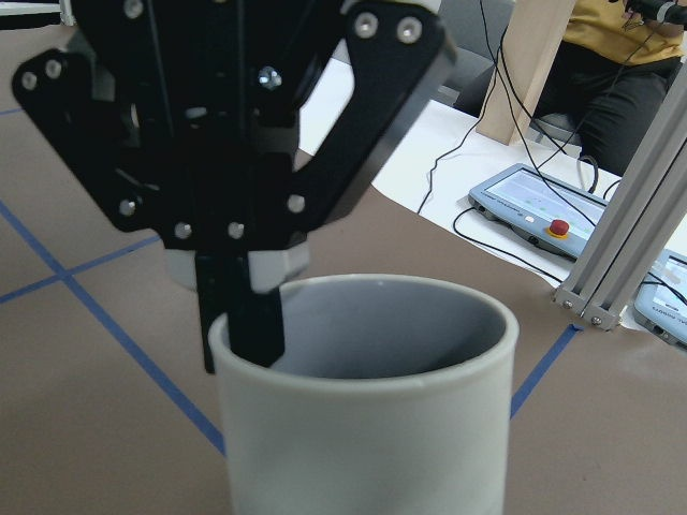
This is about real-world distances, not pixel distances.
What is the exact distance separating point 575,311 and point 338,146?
1.635ft

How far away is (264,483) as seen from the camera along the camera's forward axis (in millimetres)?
148

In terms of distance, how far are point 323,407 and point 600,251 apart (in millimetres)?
461

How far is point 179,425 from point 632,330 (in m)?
0.473

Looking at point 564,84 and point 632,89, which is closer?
point 632,89

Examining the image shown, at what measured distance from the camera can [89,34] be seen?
0.139 m

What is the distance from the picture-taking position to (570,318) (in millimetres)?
546

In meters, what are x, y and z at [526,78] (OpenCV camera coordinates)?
(0.407, -0.397, 1.112)

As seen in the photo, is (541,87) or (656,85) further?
(656,85)

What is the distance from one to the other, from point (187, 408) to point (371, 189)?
41.9 cm

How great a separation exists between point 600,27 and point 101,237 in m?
1.404

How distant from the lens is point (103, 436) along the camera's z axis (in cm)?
36.7

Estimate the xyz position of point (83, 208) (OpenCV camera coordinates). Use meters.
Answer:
(-0.309, -0.056, 0.586)

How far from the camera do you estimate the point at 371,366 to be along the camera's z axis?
0.204 metres

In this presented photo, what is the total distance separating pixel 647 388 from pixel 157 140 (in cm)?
51.3

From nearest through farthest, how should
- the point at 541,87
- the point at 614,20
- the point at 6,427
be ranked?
1. the point at 6,427
2. the point at 541,87
3. the point at 614,20

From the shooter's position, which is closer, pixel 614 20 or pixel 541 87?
pixel 541 87

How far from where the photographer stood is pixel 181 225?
0.502 ft

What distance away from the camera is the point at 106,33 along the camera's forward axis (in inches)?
5.41

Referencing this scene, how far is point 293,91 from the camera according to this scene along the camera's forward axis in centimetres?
13.4

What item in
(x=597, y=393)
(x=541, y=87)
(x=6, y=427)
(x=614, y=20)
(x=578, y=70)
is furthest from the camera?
(x=578, y=70)

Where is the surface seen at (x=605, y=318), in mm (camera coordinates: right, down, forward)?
(279, 67, 530)

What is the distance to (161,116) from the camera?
0.465ft
